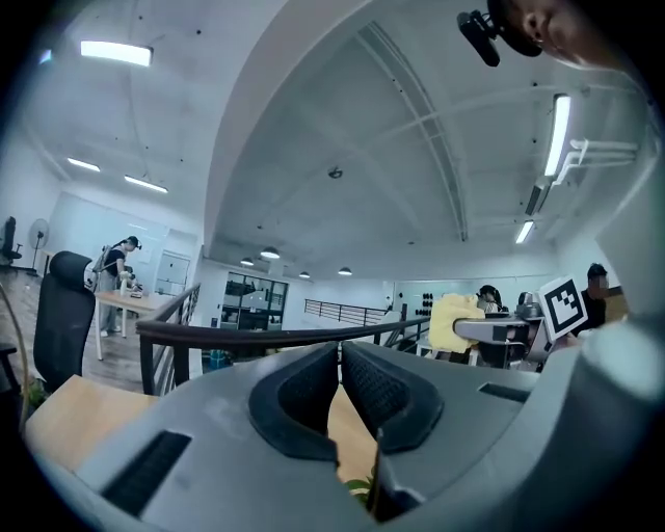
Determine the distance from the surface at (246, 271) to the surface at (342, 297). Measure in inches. 170.9 in
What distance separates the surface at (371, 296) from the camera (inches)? 231.1 in
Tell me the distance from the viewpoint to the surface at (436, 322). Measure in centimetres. 20.2 cm
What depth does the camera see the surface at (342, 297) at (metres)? 6.377 m
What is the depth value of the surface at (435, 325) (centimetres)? 20.1 cm
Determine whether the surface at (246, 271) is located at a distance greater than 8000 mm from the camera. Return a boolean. False
